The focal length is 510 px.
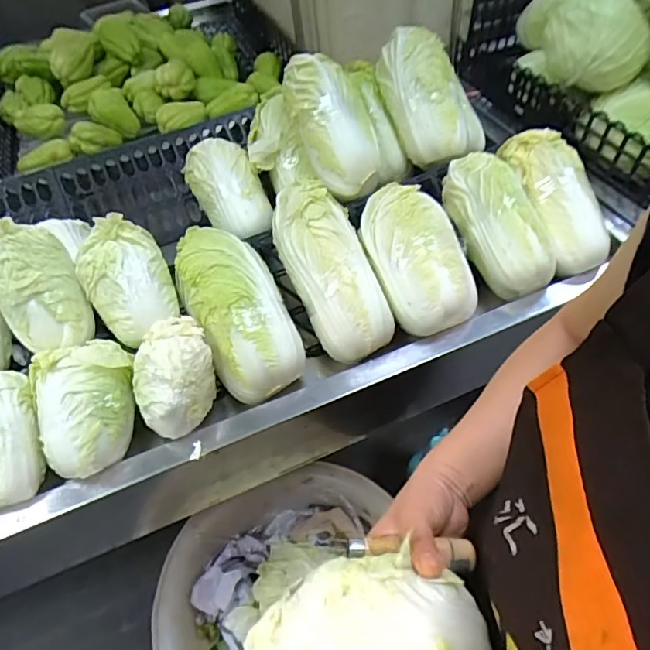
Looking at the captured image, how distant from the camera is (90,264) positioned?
1.942 feet

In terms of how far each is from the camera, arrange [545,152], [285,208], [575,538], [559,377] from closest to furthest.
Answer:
1. [575,538]
2. [559,377]
3. [285,208]
4. [545,152]

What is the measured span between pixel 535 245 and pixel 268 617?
54.7cm

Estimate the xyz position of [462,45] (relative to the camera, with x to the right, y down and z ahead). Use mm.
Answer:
(276, -562, 1023)

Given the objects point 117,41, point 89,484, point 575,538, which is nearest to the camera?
point 575,538

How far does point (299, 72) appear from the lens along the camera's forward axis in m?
0.70

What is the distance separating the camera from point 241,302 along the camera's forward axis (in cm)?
61.5

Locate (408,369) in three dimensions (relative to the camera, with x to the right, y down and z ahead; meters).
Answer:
(0.106, 0.057, 0.647)

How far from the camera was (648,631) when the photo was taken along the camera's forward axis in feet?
0.68

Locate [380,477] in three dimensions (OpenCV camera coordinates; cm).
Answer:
(14.7, 40.3, 135.0)

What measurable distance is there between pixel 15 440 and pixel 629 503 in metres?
0.58

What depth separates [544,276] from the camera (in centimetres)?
67.9

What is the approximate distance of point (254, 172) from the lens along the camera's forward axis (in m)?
0.81

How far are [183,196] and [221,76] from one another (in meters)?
0.29

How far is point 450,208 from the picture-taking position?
75.0 centimetres

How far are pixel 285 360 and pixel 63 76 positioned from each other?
80.0cm

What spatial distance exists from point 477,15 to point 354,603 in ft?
3.68

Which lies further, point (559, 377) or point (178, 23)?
point (178, 23)

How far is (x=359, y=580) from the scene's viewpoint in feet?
1.04

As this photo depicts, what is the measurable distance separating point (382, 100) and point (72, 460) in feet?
2.21

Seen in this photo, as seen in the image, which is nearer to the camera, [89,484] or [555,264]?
[89,484]

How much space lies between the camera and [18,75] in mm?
1029

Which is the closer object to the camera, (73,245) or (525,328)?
(525,328)
